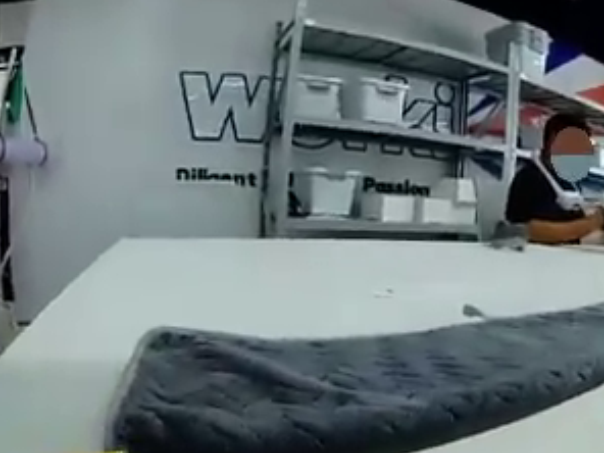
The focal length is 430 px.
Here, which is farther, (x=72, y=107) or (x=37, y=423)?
(x=72, y=107)

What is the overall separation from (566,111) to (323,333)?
3837 mm

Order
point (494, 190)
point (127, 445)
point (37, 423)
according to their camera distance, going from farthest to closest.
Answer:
point (494, 190) → point (37, 423) → point (127, 445)

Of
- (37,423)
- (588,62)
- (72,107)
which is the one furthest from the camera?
(588,62)

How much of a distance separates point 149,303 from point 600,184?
13.316ft

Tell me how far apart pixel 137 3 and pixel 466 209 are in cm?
256.2

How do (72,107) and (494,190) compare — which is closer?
(494,190)

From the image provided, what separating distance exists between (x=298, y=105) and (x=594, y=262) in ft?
5.715

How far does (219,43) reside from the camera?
2.673 metres

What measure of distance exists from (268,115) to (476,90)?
5.618 feet

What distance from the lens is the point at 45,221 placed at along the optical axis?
237.4 centimetres

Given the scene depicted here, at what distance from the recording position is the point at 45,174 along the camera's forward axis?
2341mm

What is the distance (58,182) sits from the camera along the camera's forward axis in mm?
2379

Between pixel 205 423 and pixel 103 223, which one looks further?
pixel 103 223

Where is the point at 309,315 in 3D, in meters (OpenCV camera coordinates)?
(0.007, 0.106, 0.510)

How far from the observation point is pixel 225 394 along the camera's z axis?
0.829 ft

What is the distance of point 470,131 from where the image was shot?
3.223 m

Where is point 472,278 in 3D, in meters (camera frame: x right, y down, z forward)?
(0.312, 0.095, 0.746)

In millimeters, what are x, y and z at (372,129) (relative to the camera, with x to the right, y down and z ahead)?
(371, -532, 2294)

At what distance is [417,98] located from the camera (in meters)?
3.108

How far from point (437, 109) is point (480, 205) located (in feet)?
5.014

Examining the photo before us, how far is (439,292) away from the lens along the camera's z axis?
62.8 cm

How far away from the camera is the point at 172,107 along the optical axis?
2.633 meters
